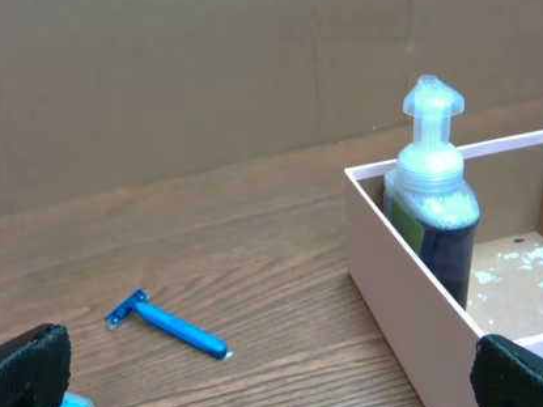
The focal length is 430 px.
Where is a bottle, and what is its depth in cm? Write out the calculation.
Location: (432, 210)
Endpoints: (384, 188), (471, 192)
Apparent size = √((471 − 384)² + (192 − 188)²) = 87 px
Actual size ≈ 5.8 cm
Depth = focal length × actual size / apparent size = 430 × 5.8 / 87 = 28.7 cm
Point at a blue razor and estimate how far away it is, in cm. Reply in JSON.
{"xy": [165, 321], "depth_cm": 33.6}
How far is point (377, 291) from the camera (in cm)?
30.9
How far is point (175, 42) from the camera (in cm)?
53.4
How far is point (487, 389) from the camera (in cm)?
9.0
